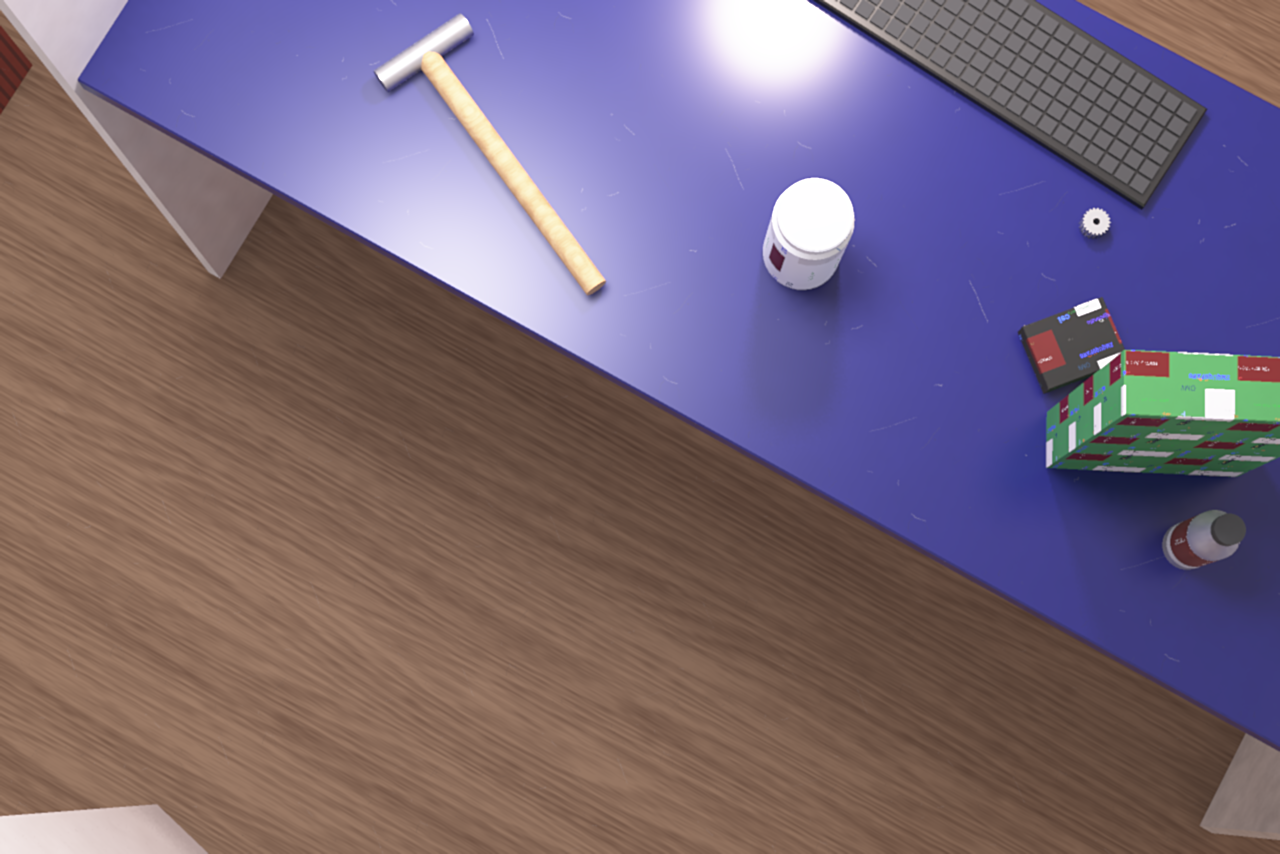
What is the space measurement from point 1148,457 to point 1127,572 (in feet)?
0.46

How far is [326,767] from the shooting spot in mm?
2751

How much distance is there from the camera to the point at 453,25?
205.8 centimetres

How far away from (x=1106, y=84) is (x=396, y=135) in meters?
0.75

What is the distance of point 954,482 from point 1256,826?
0.84m

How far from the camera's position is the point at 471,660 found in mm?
2781

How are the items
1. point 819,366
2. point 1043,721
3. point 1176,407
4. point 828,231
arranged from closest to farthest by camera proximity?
point 1176,407
point 828,231
point 819,366
point 1043,721

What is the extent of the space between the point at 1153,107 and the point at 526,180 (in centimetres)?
66.4

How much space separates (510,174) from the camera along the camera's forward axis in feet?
6.67

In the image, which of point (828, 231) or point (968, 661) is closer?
point (828, 231)

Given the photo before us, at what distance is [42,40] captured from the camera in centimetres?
194.8

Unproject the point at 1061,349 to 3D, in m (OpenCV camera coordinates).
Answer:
(0.432, -0.079, 2.010)

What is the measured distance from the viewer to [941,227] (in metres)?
2.06

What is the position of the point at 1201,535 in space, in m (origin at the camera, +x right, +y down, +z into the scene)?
(0.541, 0.105, 1.891)

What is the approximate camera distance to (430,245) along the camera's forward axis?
2.04 meters

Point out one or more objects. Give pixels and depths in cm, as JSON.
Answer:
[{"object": "keyboard", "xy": [1041, 82], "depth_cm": 207.2}, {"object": "hammer", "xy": [488, 140], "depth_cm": 203.8}]

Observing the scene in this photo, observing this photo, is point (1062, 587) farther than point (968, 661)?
No

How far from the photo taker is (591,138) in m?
2.07
